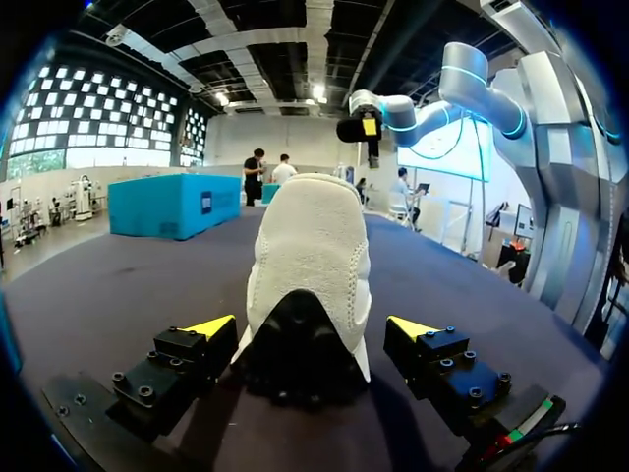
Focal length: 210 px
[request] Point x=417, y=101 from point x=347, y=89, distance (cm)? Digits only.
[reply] 212.9
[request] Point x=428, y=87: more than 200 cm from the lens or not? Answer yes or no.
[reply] Yes
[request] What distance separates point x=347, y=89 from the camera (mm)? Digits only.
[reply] 5060
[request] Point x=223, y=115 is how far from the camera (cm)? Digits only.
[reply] 605.3
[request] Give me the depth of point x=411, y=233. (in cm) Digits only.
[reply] 62.7
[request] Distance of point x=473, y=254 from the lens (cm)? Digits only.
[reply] 266.1
